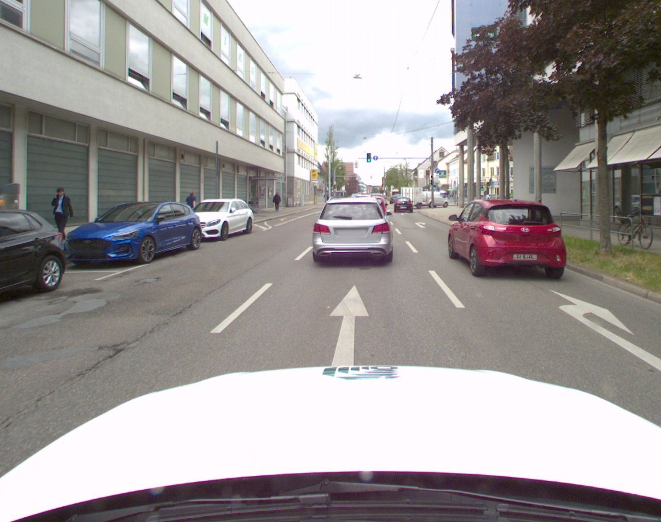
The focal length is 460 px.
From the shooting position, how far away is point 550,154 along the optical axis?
2818cm

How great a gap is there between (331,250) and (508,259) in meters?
3.47

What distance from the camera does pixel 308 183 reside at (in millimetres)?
64826

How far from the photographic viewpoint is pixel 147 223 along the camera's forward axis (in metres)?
11.4

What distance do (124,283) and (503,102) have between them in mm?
14077

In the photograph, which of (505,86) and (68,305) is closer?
(68,305)

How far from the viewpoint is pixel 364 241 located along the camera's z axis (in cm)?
957

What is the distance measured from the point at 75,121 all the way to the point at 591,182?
2156 cm

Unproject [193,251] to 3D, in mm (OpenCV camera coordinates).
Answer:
(-3807, -300, 13238)

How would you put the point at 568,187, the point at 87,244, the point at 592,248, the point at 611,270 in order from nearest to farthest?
the point at 611,270 → the point at 87,244 → the point at 592,248 → the point at 568,187

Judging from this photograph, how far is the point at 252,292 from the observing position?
24.8ft

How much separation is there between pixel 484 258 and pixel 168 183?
59.4 feet

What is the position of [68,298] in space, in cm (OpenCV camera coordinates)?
(-401, 52, 747)

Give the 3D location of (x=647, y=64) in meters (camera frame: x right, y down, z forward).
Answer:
(6.72, -4.07, 8.93)

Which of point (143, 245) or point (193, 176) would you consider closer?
point (143, 245)

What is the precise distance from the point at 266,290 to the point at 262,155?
3137cm

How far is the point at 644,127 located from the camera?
16305 millimetres

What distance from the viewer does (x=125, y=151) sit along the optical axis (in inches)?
722

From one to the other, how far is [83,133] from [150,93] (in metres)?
3.32

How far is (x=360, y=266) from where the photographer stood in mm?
9839

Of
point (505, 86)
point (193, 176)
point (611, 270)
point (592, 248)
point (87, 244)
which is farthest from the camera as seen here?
point (193, 176)

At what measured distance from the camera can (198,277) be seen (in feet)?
29.5

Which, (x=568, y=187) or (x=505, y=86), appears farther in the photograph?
(x=568, y=187)
